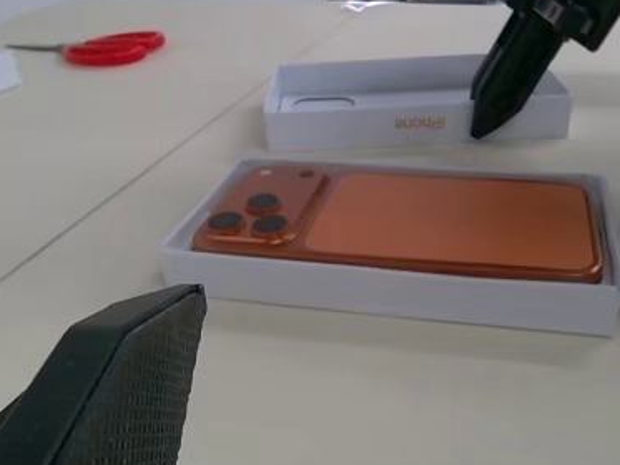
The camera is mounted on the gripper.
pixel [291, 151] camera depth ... 0.390 meters
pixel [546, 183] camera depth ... 0.283 meters
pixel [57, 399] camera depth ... 0.067 meters
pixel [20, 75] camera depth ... 0.568 meters
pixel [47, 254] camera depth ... 0.304 meters
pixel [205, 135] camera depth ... 0.419 meters
